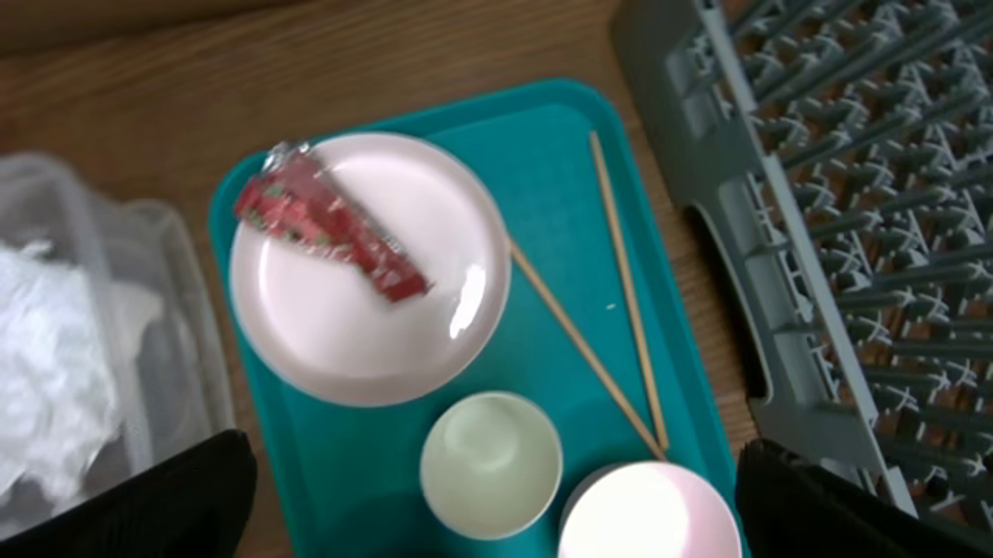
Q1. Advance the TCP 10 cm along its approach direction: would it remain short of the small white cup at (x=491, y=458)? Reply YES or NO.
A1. YES

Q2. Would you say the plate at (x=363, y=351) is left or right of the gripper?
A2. left

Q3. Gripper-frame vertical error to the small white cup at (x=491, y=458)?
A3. 19.3 cm down

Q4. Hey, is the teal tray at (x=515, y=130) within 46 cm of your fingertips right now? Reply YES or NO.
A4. YES

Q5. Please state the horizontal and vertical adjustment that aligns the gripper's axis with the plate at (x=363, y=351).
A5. 9.3 cm left and 12.6 cm down

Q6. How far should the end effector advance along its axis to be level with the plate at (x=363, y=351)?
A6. 22.1 cm

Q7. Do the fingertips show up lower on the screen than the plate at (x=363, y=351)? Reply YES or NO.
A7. YES

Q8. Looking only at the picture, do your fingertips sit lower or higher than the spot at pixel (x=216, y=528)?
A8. higher

